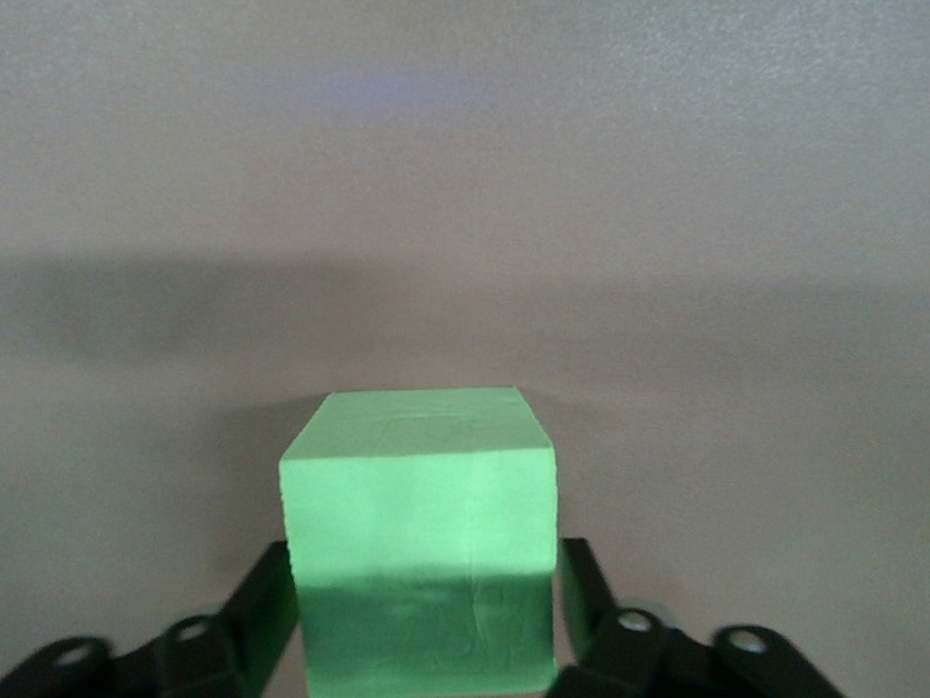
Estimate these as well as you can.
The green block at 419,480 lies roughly 5.5 cm from the fingertips.
